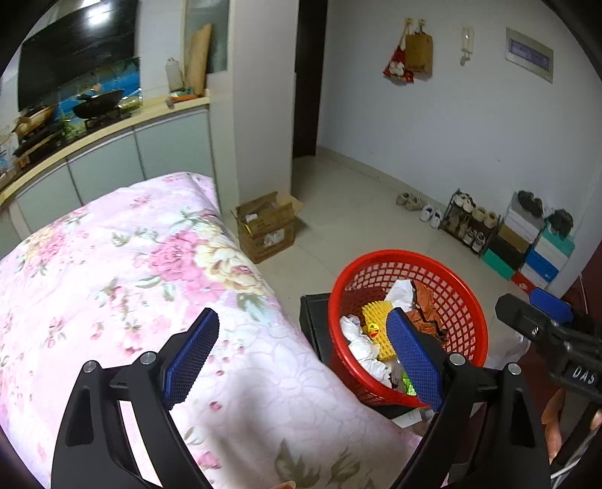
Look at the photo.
Compared with point <286, 295>, is point <321, 233> farther from the camera? True or false? True
Which lies at a shorter distance from the camera: point <268, 351> or point <202, 227>? Point <268, 351> is the nearer one.
I'm wondering how far point <268, 351> is from point <321, 233>. (Unit: centimetres) I'd say 122.4 cm.
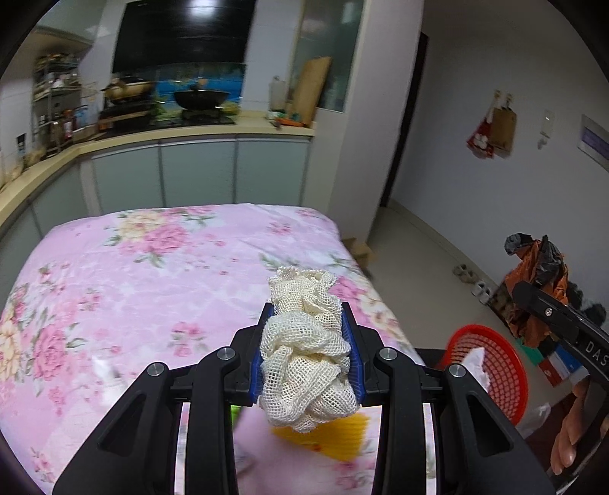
Compared with point <315, 197>, is point <487, 245> farther from the camera? True or false? True
Which lies at a shorter distance from the camera: point <470, 340> or point <199, 339>? Point <199, 339> is the nearer one.
I'm wondering how far point <322, 359> is from point <315, 197>. (Unit: centimetres) I'd say 113.8 cm.
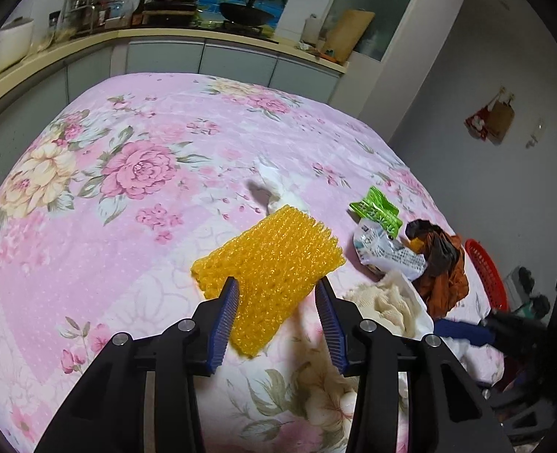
Compared with point <100, 273>, is point <270, 124> farther from the camera? True or false? True
Which lies at a shorter distance from the camera: point <262, 291> or point <184, 146>? Point <262, 291> is the nearer one.
I'm wondering how far point <99, 144> is from point <270, 124>. (Unit: centimetres) I'd say 23.0 cm.
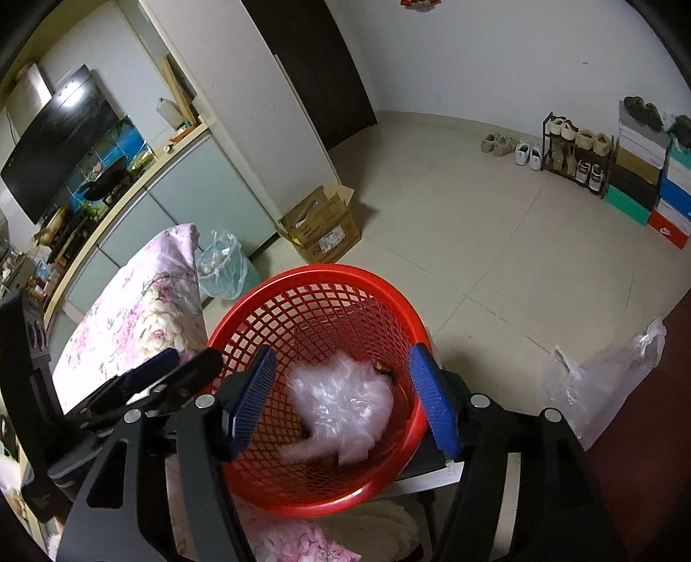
Compared with point <239, 401>, is point <305, 118> farther from the camera? True or false? True
Which lies at a shorter distance from the camera: point <449, 181> or point <306, 339>? Point <306, 339> is the nearer one.
I'm wondering how far point <305, 118> is from point <306, 339>. (Unit: centimetres) I'd say 96.8 cm.
